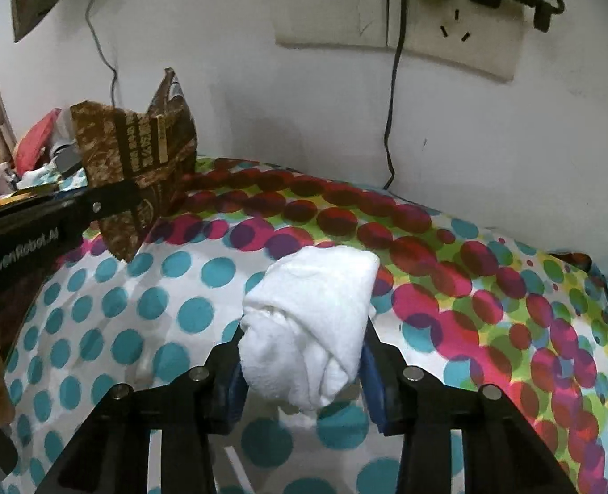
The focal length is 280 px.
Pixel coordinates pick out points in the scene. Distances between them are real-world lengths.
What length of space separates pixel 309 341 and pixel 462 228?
6.51 inches

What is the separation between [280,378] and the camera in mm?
81

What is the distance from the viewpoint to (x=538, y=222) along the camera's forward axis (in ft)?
0.531

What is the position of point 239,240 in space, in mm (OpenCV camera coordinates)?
(-46, -5, 193)

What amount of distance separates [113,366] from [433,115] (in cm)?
26.6

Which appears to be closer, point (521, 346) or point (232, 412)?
point (232, 412)

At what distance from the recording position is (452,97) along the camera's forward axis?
14.4 cm

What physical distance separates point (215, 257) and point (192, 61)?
202 mm

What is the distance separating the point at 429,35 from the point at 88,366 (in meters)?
0.300

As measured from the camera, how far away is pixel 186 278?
0.171 meters

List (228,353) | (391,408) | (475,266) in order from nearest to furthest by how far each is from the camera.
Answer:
(391,408), (228,353), (475,266)

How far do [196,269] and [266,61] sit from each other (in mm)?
173

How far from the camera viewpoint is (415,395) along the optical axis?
0.067 metres

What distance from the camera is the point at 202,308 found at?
155mm

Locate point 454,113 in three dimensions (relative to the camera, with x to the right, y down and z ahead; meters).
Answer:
(0.102, -0.092, 0.152)

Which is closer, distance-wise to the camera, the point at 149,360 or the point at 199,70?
the point at 149,360

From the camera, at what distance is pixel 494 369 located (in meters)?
0.114

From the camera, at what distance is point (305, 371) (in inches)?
3.29

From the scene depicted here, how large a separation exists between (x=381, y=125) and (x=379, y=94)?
0.081 feet

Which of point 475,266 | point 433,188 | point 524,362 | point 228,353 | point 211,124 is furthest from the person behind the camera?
point 211,124

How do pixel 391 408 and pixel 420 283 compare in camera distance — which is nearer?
pixel 391 408

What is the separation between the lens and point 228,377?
0.076 metres

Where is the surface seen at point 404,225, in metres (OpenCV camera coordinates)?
(0.074, -0.016, 0.193)
